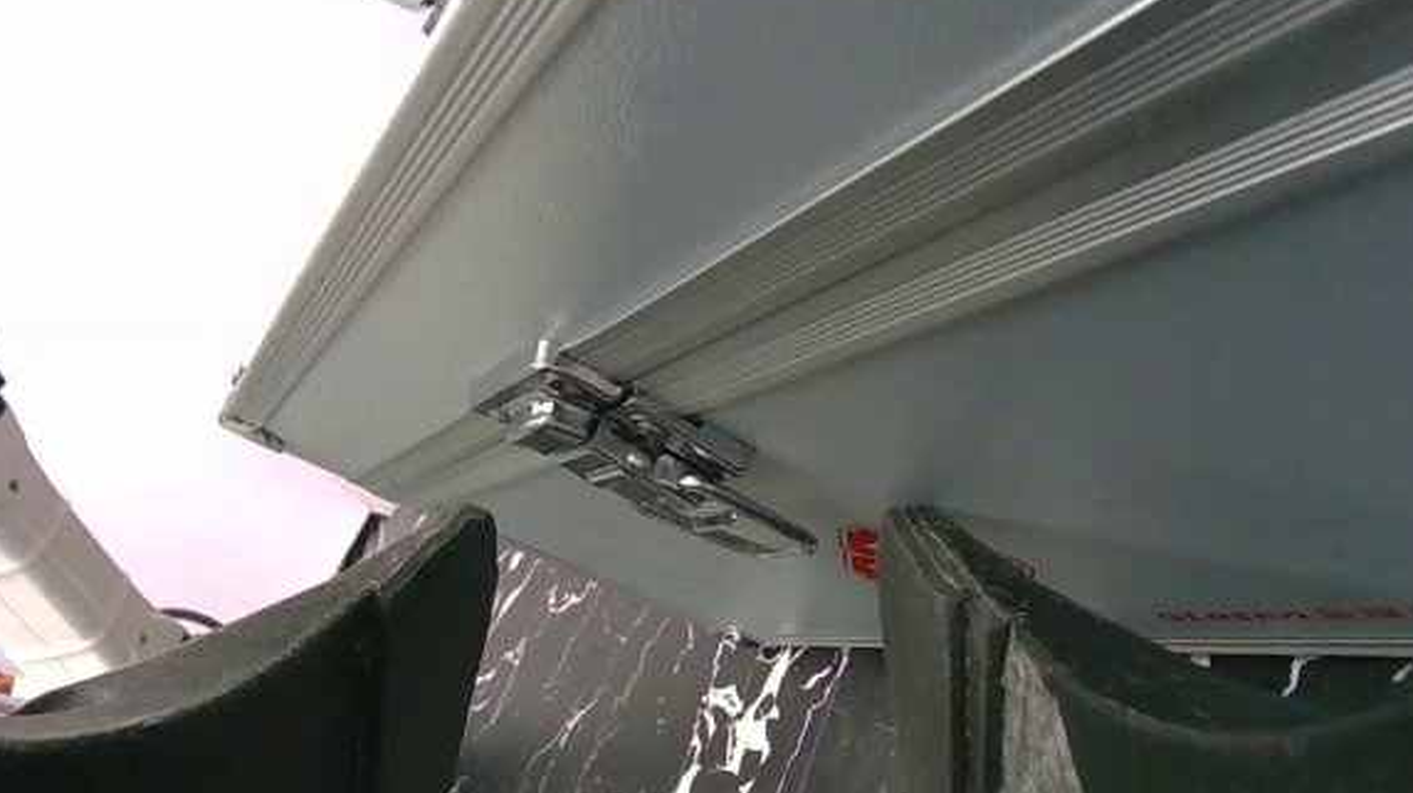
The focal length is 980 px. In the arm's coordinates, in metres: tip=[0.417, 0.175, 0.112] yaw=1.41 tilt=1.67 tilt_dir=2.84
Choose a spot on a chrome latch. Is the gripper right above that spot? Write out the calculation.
Chrome latch: at (668, 463)
Where the gripper would land: (685, 518)
Offset right in the image ≈ 0.005 m
Offset up in the image ≈ 0.004 m
Image right, in the arm's axes = (cos(yaw), sin(yaw)) = (cos(1.41), sin(1.41)) = (0.160, 0.987)
Image up, in the arm's axes = (-sin(yaw), cos(yaw)) = (-0.987, 0.160)
Move = offset right * image right + offset up * image up = 0.005 * (0.160, 0.987) + 0.004 * (-0.987, 0.160) = (-0.003, 0.006) m
Goal = tip + move = (0.417, 0.175) + (-0.003, 0.006) = (0.414, 0.181) m
Distance to move = sqrt((-0.003)^2 + 0.006^2) = 0.007 m
Lined up (within 0.02 m)? 0.007 < 0.02, so yes
